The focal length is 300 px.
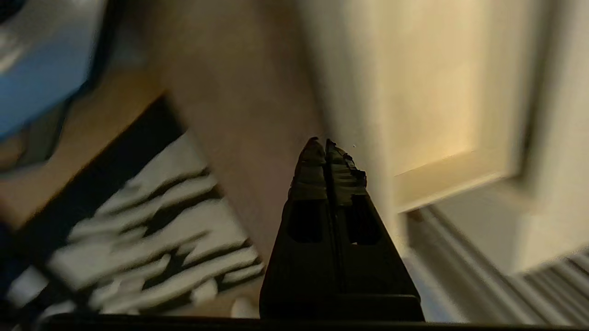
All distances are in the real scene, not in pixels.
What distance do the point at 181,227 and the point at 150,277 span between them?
0.544ft

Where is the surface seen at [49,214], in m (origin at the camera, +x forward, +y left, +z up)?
(0.629, 0.529, -0.103)

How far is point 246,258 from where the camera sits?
2.777 feet

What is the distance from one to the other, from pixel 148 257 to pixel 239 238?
23.1 cm

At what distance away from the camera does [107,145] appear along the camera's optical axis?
0.616 metres

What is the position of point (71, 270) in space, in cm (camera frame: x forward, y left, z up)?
(69.6, 53.4, -24.6)

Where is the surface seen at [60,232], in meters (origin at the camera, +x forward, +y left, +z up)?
(0.653, 0.523, -0.148)

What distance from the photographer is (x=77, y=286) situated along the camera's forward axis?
2.350ft

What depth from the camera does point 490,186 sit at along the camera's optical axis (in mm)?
387

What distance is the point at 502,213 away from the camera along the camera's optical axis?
0.387 m

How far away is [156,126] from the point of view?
631mm

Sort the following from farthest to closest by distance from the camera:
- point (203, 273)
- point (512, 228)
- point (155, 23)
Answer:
point (203, 273), point (155, 23), point (512, 228)

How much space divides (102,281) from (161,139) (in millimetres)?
404

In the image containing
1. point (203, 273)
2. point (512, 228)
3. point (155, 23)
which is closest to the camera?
point (512, 228)

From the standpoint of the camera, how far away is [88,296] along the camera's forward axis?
736mm

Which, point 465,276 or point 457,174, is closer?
point 457,174

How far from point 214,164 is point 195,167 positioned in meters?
0.042

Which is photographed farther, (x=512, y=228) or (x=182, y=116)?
(x=182, y=116)

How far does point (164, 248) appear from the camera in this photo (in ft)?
2.473

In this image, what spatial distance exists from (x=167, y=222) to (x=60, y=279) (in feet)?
0.916

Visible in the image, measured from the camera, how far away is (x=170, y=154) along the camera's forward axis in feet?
2.175

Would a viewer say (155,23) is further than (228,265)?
No

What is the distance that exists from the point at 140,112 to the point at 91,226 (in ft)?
0.965
